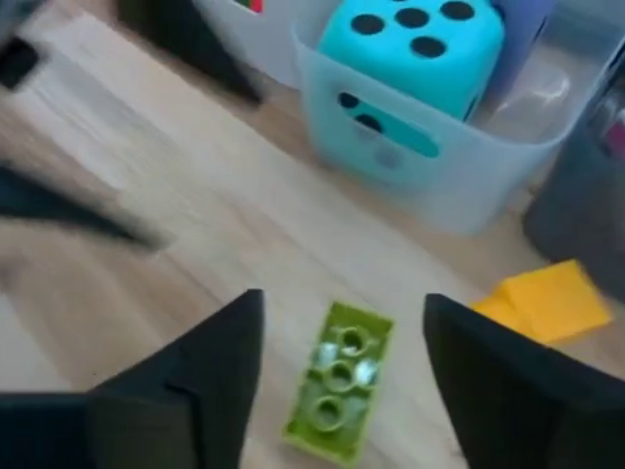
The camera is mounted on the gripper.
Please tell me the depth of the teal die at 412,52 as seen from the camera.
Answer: around 7.7 inches
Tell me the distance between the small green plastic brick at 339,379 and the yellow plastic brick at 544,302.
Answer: around 3.9 inches
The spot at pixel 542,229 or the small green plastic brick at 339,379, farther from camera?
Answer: the spot at pixel 542,229
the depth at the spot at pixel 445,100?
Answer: around 7.8 inches
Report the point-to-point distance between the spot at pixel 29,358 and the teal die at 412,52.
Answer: around 9.3 inches
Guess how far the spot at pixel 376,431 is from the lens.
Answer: around 7.5 inches
